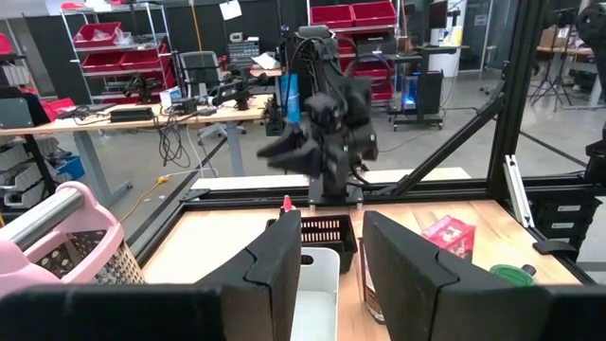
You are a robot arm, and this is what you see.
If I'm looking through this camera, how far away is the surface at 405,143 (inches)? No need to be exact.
roughly 139 in
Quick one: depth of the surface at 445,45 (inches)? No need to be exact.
roughly 147 in
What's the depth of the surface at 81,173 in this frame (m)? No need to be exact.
roughly 2.92 m
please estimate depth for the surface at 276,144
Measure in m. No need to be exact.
roughly 0.50 m
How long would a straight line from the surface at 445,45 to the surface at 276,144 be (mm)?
roughly 3979 mm
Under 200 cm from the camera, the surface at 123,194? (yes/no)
no
